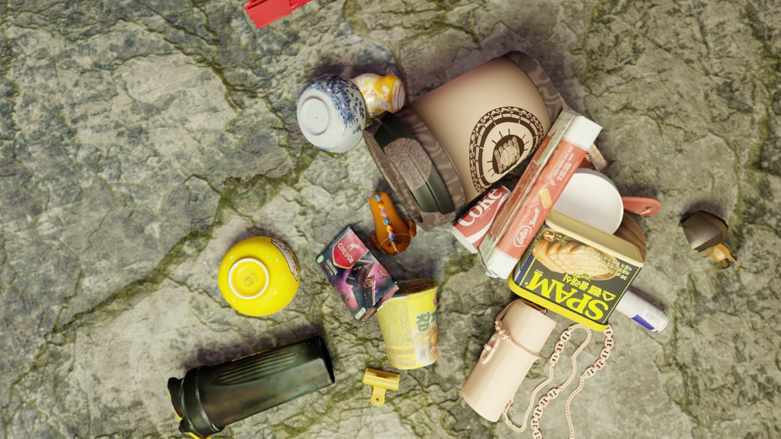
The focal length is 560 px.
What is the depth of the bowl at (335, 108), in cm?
78.8
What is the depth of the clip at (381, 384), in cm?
80.7
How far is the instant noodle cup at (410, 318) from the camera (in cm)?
77.9
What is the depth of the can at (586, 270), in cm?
72.2
